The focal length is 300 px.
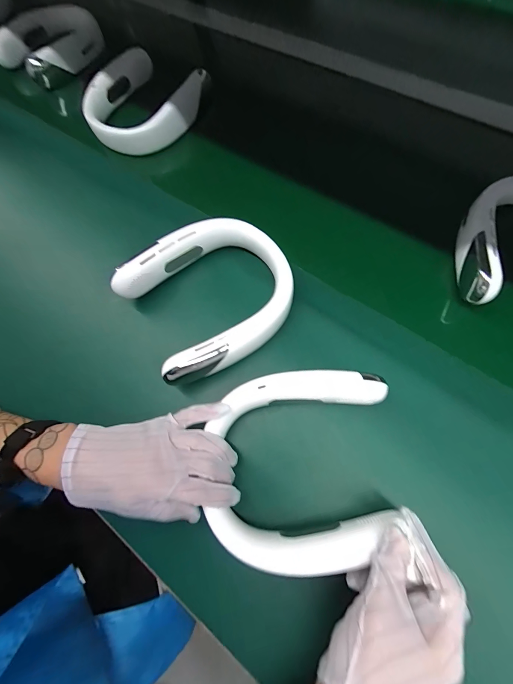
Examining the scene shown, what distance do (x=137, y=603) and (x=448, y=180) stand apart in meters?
1.07

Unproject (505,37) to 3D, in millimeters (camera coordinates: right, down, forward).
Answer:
(611, -746, 725)

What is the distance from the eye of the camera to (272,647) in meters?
0.28

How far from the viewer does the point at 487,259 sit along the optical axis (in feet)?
1.15

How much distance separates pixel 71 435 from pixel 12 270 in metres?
0.81

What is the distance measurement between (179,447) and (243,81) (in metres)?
0.70

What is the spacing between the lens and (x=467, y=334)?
45.8 centimetres

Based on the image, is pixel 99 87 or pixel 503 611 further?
pixel 99 87

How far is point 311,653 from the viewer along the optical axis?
0.894ft

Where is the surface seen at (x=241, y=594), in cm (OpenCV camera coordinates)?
(-1.6, 25.9, 30.3)

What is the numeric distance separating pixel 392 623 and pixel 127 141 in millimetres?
712

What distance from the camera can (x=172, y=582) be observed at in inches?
12.19

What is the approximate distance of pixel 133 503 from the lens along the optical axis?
0.28m

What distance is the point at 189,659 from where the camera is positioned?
20.94 inches

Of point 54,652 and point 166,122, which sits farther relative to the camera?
point 166,122

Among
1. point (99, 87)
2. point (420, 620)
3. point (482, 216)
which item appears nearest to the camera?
point (420, 620)

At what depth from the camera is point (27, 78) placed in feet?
2.10

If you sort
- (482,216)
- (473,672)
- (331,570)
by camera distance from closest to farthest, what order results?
1. (331,570)
2. (482,216)
3. (473,672)

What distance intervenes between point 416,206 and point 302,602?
946 millimetres

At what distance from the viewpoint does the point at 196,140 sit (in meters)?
0.52

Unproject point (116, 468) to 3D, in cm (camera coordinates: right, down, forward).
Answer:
(-13.1, 11.9, 27.8)

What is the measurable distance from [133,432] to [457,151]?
89.3 cm

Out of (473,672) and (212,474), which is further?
(473,672)
